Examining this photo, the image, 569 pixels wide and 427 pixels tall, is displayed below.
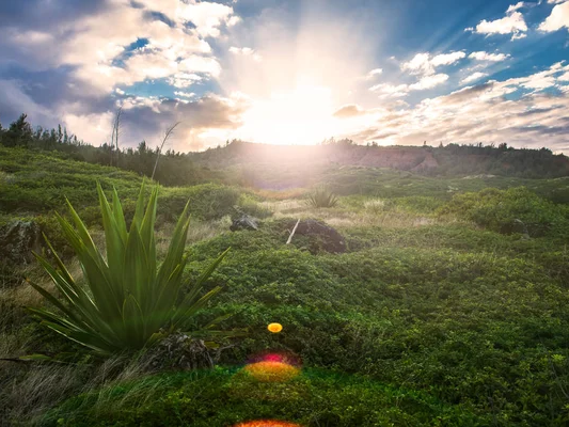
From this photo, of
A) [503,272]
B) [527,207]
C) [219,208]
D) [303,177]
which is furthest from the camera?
[303,177]

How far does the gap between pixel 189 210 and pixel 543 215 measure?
538 inches

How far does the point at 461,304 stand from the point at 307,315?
2766 millimetres

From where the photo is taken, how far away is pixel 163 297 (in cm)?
383

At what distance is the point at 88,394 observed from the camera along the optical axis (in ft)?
9.35

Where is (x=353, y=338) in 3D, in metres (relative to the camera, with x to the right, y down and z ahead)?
(0.84, 1.51, 4.33)

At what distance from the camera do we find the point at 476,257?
8.08 meters

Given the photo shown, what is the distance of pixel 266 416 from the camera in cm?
267

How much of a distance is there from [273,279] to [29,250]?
4.59 meters

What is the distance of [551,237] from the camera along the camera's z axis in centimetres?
1114

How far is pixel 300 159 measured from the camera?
7676cm

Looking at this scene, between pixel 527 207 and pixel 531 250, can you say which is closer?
pixel 531 250

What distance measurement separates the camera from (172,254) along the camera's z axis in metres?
3.88

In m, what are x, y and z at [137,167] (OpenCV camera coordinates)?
(-12.89, -4.06, 31.40)

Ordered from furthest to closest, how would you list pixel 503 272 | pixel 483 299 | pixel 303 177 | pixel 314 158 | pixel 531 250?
1. pixel 314 158
2. pixel 303 177
3. pixel 531 250
4. pixel 503 272
5. pixel 483 299

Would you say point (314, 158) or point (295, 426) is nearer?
point (295, 426)

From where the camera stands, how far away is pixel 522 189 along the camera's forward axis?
1922cm

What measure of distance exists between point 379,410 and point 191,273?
12.5 ft

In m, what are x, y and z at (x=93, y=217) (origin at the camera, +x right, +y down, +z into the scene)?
(-6.22, 0.12, 11.68)

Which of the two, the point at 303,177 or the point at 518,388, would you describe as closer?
the point at 518,388

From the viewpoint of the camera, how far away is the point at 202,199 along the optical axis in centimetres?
1735

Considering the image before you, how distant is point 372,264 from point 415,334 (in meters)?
3.22

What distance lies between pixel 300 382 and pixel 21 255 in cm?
592
